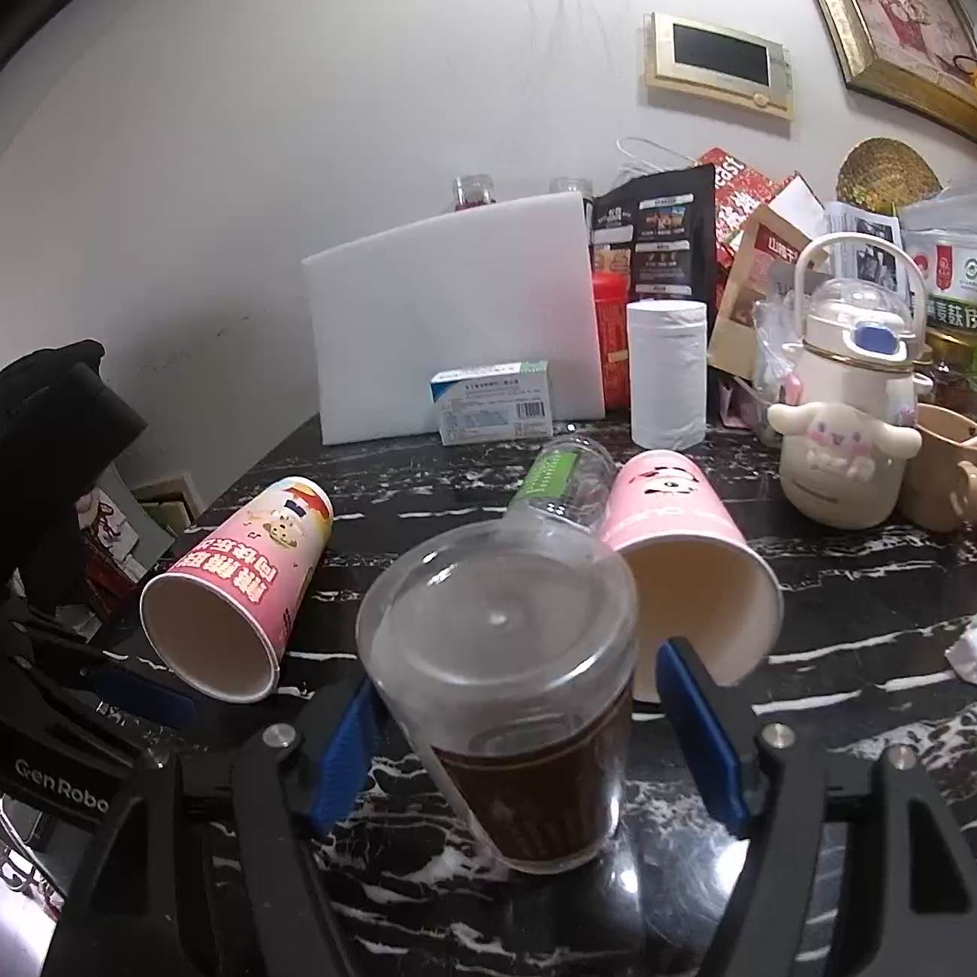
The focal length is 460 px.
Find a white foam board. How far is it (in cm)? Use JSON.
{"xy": [448, 316], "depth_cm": 46.5}
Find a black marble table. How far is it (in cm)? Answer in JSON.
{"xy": [869, 677], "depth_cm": 17.5}
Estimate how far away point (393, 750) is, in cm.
18.8
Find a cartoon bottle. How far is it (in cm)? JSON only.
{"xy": [846, 421], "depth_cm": 21.8}
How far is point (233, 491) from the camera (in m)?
0.479
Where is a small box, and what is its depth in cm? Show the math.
Pixel: (493, 403)
Edge pixels: (434, 410), (549, 398)
Size in the image = √((549 − 434)² + (410 − 398)²) = 116 px
True size ≈ 12.0 cm
Depth = focal length × true size / size in the image = 460 × 12.0 / 116 = 47.6 cm
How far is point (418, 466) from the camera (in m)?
0.451
